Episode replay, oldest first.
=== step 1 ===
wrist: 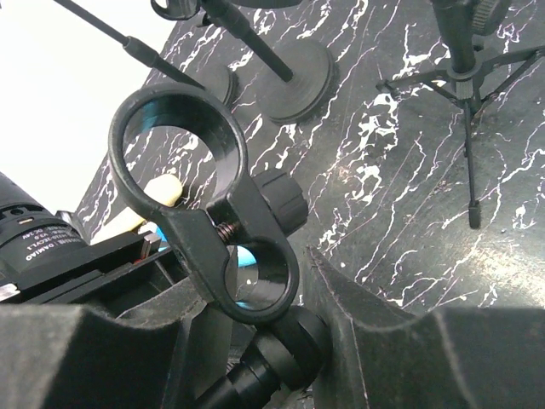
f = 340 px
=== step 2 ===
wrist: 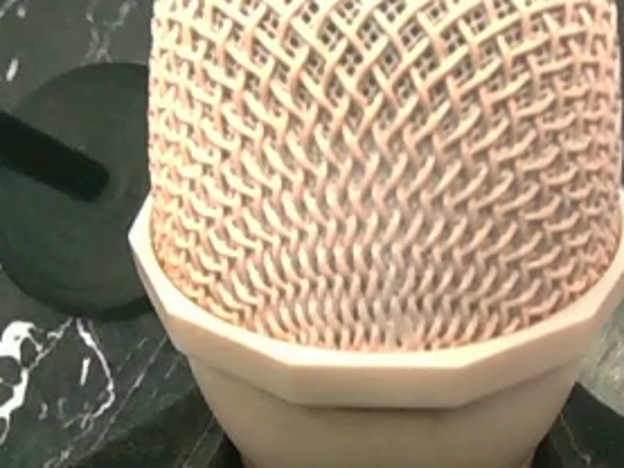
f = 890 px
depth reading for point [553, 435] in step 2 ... 9.6 centimetres
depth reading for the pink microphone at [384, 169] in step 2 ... 7.2 centimetres
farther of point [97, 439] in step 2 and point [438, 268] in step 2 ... point [97, 439] in step 2
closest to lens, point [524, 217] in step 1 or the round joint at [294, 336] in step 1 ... the round joint at [294, 336] in step 1
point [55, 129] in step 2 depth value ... 38.9 centimetres
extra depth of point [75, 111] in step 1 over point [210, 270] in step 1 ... 59.1 centimetres
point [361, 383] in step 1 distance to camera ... 6.1 centimetres
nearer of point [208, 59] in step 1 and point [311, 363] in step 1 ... point [311, 363] in step 1
